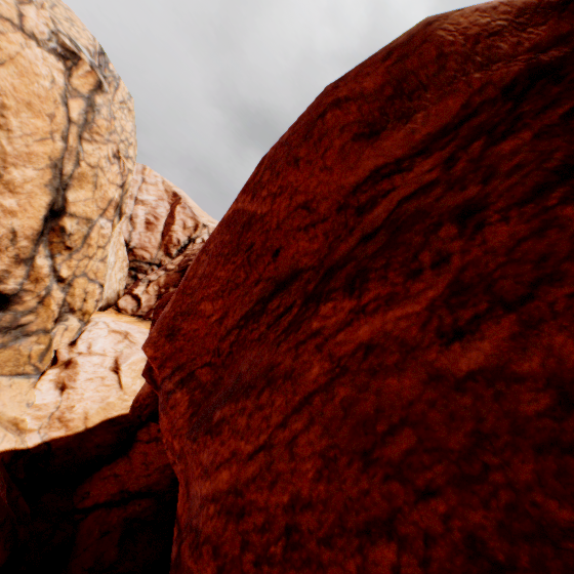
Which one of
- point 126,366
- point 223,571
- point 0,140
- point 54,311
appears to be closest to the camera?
point 223,571

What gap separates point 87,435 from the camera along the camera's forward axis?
18.0 m

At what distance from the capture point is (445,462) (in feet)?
5.06

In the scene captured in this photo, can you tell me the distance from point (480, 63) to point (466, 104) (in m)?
0.39

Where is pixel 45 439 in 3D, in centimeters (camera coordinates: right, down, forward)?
(-1254, 795, 1709)

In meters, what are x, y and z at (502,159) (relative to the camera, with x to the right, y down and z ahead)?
(1.45, -0.85, 2.20)

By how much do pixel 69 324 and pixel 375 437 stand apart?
23.1 m

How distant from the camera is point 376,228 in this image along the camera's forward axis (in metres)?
2.55

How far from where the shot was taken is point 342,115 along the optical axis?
9.58ft

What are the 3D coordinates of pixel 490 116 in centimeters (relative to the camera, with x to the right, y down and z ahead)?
(157, -131, 254)

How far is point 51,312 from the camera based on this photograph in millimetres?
19050

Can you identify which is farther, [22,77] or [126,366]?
[126,366]

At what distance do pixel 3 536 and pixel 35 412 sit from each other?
15117 mm

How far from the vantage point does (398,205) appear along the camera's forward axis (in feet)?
8.13

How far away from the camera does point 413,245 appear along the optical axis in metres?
2.24

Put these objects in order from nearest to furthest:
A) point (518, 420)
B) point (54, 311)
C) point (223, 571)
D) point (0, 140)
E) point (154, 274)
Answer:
point (518, 420) → point (223, 571) → point (0, 140) → point (54, 311) → point (154, 274)

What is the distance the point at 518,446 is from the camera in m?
1.37

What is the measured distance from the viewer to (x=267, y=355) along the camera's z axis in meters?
2.72

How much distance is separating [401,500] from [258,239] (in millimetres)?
2500

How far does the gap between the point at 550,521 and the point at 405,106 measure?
2.92 m

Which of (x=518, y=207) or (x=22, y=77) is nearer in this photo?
(x=518, y=207)

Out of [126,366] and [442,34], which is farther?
[126,366]

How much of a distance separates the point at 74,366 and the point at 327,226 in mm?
21687
